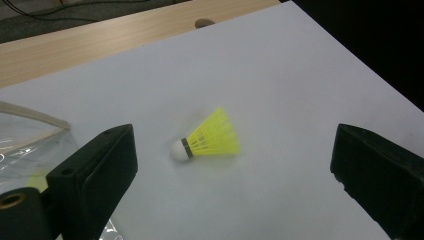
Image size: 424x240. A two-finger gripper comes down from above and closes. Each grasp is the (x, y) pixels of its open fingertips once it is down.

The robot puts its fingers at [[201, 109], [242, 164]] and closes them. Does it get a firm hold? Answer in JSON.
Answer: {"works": true}

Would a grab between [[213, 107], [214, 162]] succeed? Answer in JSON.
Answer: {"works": true}

